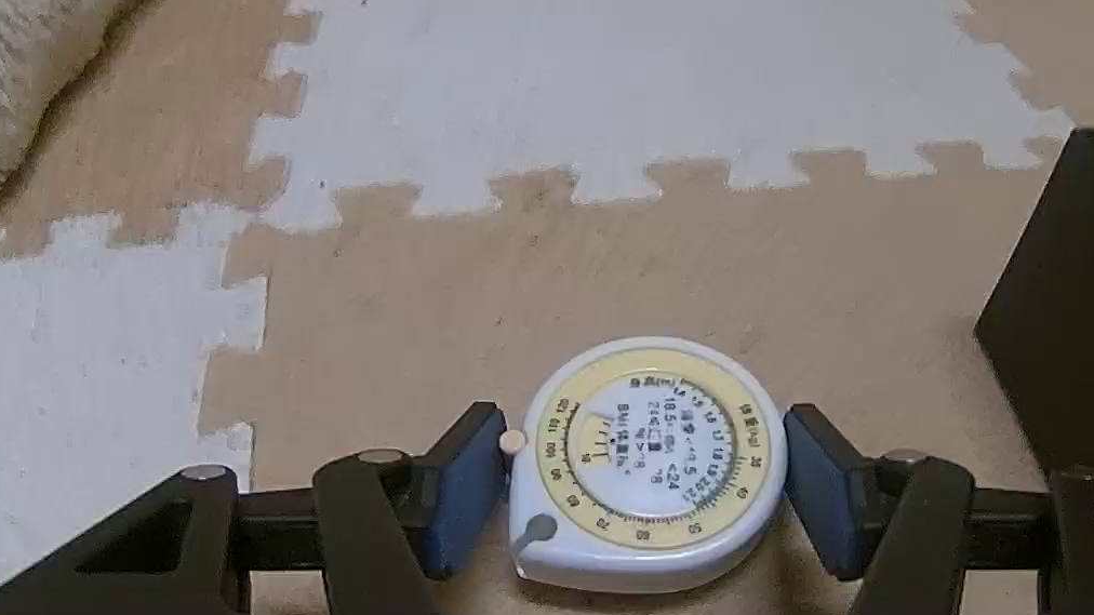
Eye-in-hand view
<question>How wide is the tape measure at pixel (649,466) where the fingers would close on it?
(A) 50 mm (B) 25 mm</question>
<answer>A</answer>
